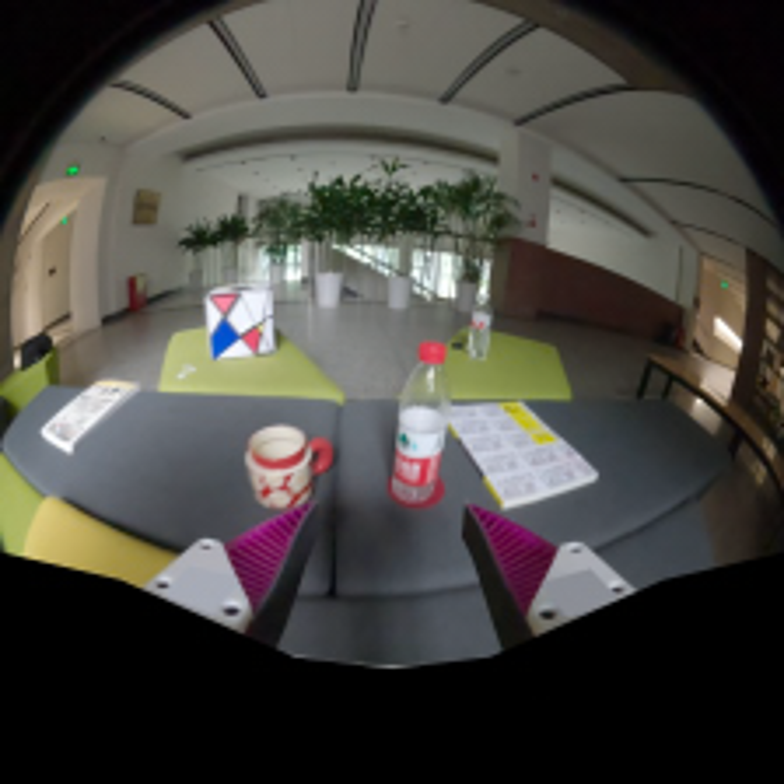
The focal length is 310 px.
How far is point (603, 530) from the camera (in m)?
0.369
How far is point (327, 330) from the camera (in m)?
2.735
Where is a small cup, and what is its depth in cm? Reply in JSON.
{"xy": [281, 467], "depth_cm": 36.2}
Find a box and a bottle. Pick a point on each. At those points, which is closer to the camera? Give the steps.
Box: pixel (239, 323), depth ≈ 84.5 cm
Bottle: pixel (421, 418), depth ≈ 37.2 cm
Depths: 37.2 < 84.5
Answer: bottle
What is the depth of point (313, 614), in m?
0.258
